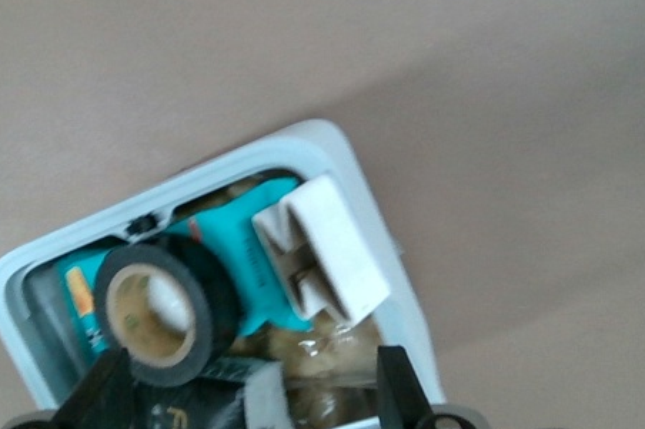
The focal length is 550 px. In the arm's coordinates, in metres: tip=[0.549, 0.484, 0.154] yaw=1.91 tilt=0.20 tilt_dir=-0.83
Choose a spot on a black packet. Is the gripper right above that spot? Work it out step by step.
Black packet: pixel (247, 394)
Spot straight below the gripper: (283, 299)
Error right in the picture ≈ -0.014 m
Error up in the picture ≈ -0.040 m
Picture right, in the arm's axes = (cos(yaw), sin(yaw)) = (cos(1.91), sin(1.91)) = (-0.333, 0.943)
Picture up, in the arm's axes = (-sin(yaw), cos(yaw)) = (-0.943, -0.333)
Move = error right × picture right + error up × picture up = -0.014 × (-0.333, 0.943) + (-0.040) × (-0.943, -0.333) = (0.042, 0.000) m
Target = tip + move = (0.549, 0.484) + (0.042, 0.000) = (0.591, 0.484) m
Distance to move = √(0.042² + 0.000²) = 0.042 m
Lined up (within 0.02 m)? 0.042 ≥ 0.02, so no
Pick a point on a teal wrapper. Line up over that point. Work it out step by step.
Teal wrapper: pixel (251, 265)
Spot straight below the gripper: (283, 299)
Error right in the picture ≈ -0.011 m
Error up in the picture ≈ 0.013 m
Picture right, in the arm's axes = (cos(yaw), sin(yaw)) = (cos(1.91), sin(1.91)) = (-0.333, 0.943)
Picture up, in the arm's axes = (-sin(yaw), cos(yaw)) = (-0.943, -0.333)
Move = error right × picture right + error up × picture up = -0.011 × (-0.333, 0.943) + 0.013 × (-0.943, -0.333) = (-0.009, -0.015) m
Target = tip + move = (0.549, 0.484) + (-0.009, -0.015) = (0.540, 0.469) m
Distance to move = √((-0.009)² + (-0.015)²) = 0.017 m
Lined up before moving (within 0.02 m)? 0.017 < 0.02, so yes
